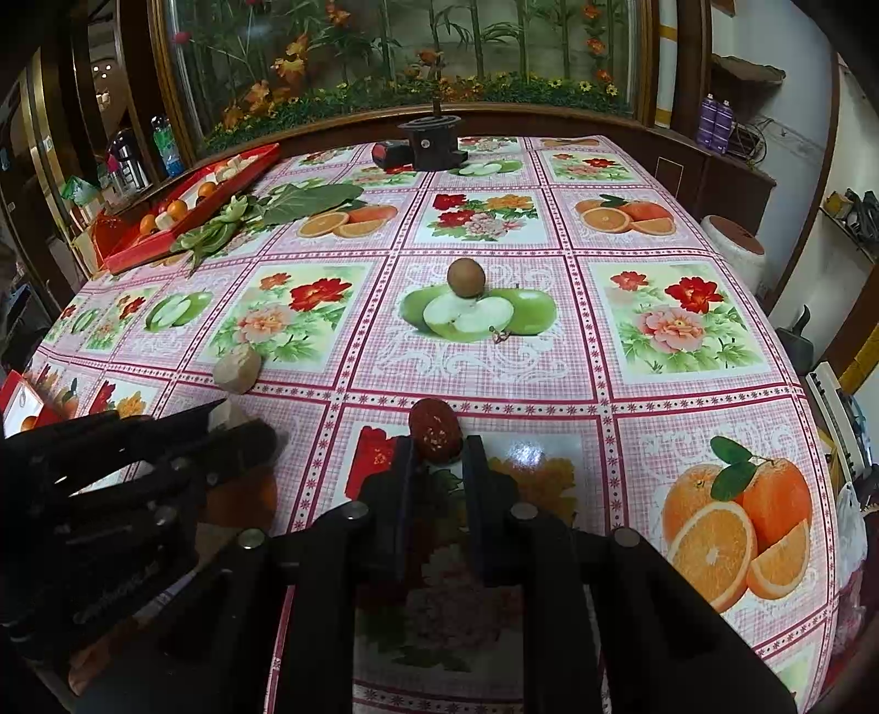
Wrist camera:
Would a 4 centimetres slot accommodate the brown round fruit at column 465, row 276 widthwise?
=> yes
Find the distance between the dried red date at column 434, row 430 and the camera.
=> 12.1 centimetres
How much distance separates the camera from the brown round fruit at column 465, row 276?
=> 16.8 centimetres
